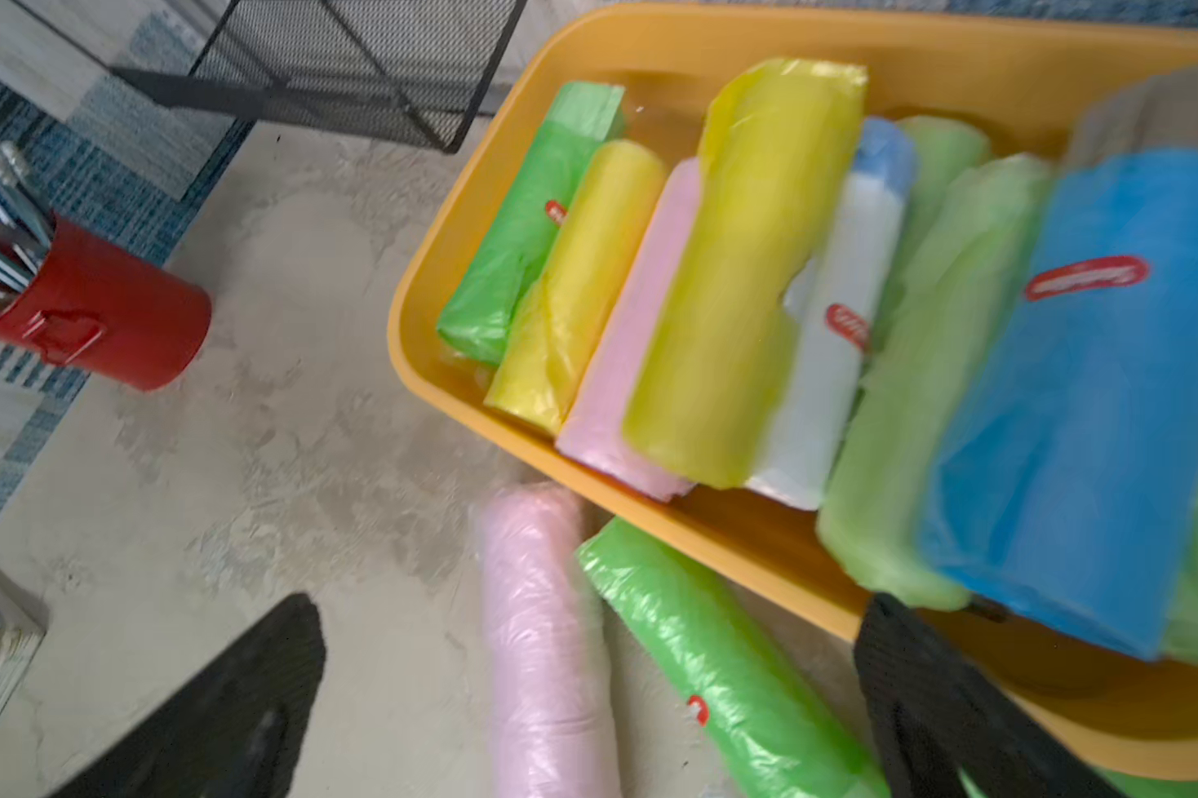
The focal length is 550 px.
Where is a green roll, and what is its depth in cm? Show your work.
Pixel: (583, 120)
Edges: (462, 354), (603, 84)
Size in pixels = sqrt((603 - 462)**2 + (354 - 84)**2) = 305 px
Physical size ~ 14.9 cm
Depth = focal length * physical size / size in pixels = 550 * 14.9 / 305 = 26.9 cm
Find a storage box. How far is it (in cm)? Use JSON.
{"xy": [1148, 719], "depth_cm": 15.4}
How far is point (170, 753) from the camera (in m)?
0.064
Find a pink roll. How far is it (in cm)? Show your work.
Pixel: (556, 746)
Edges: (492, 657), (605, 649)
Size in pixels = sqrt((605 - 492)**2 + (657 - 649)**2) = 113 px
Physical size ~ 4.9 cm
Depth = focal length * physical size / size in pixels = 550 * 4.9 / 113 = 23.8 cm
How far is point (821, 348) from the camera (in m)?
0.200
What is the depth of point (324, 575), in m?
0.335
